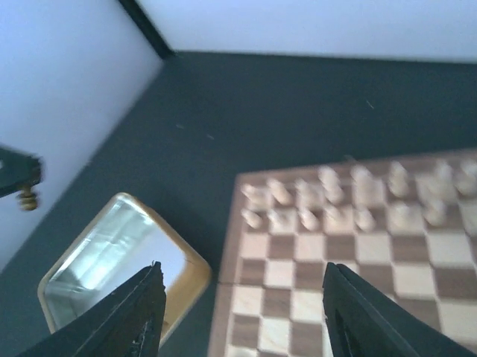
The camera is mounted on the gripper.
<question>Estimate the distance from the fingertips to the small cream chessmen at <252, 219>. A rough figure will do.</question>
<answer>0.24 meters</answer>
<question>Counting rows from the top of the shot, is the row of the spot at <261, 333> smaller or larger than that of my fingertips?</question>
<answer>larger</answer>
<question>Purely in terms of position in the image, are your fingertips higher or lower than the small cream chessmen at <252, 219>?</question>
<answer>lower</answer>
